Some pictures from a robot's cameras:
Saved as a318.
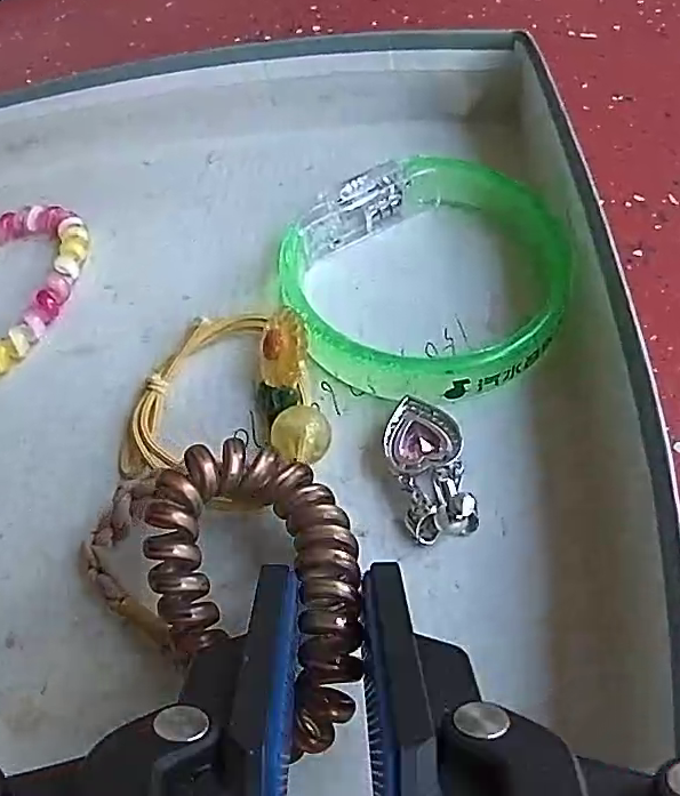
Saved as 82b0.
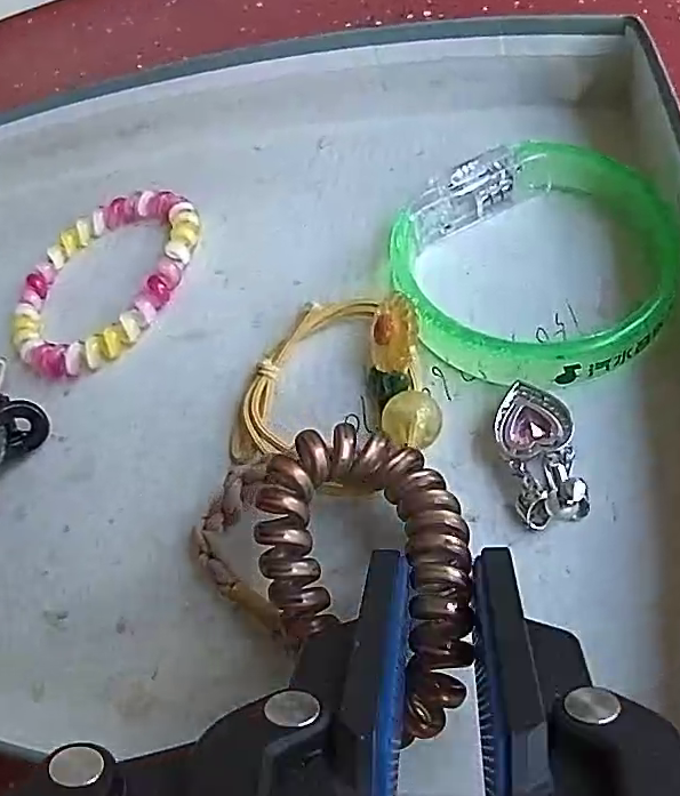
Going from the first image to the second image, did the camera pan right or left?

left

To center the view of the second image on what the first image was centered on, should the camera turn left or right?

right

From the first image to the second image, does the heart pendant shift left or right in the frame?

right

